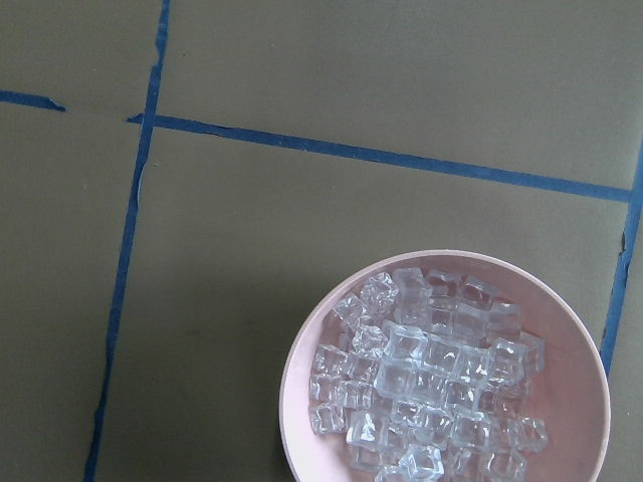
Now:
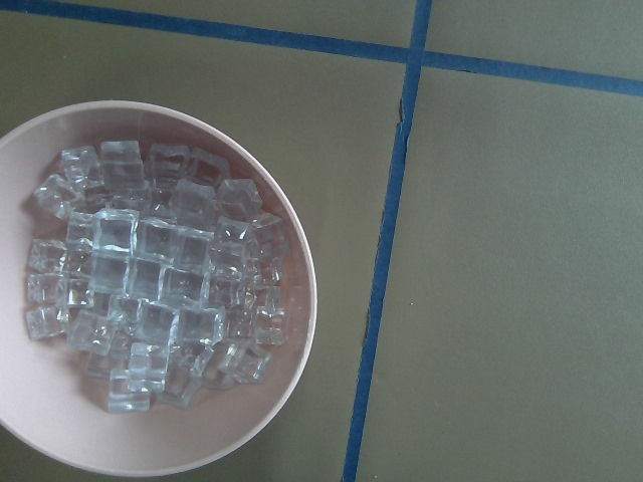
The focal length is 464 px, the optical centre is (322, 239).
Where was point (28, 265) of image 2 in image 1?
[313, 367]
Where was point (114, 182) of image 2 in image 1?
[401, 302]
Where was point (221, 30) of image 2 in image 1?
[469, 170]
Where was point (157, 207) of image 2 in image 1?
[436, 324]
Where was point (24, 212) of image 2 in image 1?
[322, 323]
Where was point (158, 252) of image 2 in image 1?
[439, 365]
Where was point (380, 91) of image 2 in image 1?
[605, 225]
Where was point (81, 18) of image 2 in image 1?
[351, 157]
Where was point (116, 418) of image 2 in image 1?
out of view
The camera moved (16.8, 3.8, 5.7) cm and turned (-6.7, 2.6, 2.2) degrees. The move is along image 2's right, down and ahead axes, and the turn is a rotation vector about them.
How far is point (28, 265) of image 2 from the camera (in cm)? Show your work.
Same point in image 1: (313, 367)
Lens distortion: small
Without the rotation = (313, 367) rotated by (6.7, -2.6, -2.2) degrees = (296, 311)
Parallax in x = 296 − 28 = 268 px
Pixels from centre = 296 − 322 = -26 px
Depth = (focal length × move right − pixels from centre × move ahead) ÷ parallax = (464 × 16.8 − (-26) × 5.7) ÷ 268 = (7795.2 − (-148.2)) ÷ 268 = 7943.4 ÷ 268 = 29.6 cm
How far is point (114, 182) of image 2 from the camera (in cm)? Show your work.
Same point in image 1: (401, 302)
Lens distortion: small
Without the rotation = (401, 302) rotated by (6.7, -2.6, -2.2) degrees = (380, 245)
Parallax in x = 380 − 114 = 266 px
Pixels from centre = 380 − 322 = 58 px
Depth = (focal length × move right − pixels from centre × move ahead) ÷ parallax = (464 × 16.8 − 58 × 5.7) ÷ 266 = (7795.2 − 330.6) ÷ 266 = 7464.6 ÷ 266 = 28.1 cm
